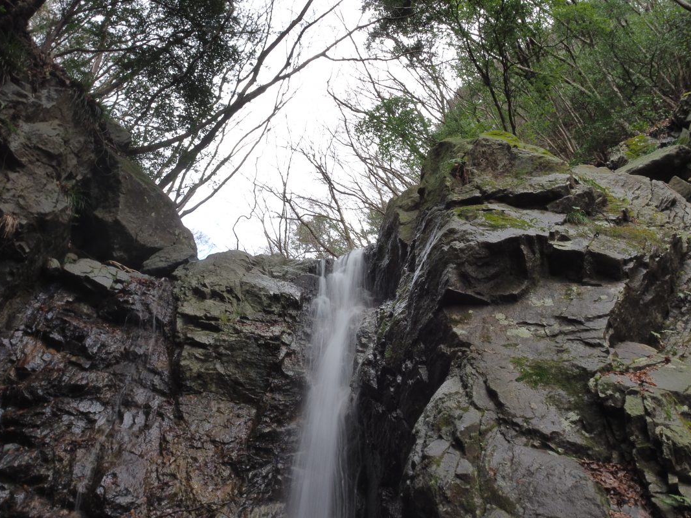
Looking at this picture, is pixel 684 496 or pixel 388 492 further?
pixel 388 492

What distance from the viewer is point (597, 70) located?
36.8 feet

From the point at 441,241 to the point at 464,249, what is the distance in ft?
1.41

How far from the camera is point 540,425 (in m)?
3.68

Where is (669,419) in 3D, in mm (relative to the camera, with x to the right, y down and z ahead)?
(2683, 1333, 3318)

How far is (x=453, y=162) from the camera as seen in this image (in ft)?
24.0

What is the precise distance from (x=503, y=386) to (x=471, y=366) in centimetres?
40

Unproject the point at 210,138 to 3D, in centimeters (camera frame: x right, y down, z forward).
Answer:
(-378, -336, 1167)

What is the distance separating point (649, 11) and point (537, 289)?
12868 millimetres

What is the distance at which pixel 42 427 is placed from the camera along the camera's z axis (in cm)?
620

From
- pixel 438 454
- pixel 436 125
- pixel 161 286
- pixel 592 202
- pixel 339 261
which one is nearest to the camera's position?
pixel 438 454

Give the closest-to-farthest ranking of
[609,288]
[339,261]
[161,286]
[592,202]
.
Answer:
[609,288], [592,202], [161,286], [339,261]

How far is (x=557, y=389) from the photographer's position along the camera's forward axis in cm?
395

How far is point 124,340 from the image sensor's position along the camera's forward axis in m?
7.84

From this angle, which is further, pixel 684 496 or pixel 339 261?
pixel 339 261

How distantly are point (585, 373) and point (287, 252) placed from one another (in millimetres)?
20580

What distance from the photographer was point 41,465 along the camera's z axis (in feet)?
19.1

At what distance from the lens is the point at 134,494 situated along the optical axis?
5.85m

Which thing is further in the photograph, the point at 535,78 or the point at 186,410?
the point at 535,78

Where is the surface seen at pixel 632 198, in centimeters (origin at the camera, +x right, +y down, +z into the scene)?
(502, -106, 703)

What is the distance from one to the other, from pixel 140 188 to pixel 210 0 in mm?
5032

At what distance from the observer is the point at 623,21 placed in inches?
490

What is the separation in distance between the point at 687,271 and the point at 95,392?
30.4ft
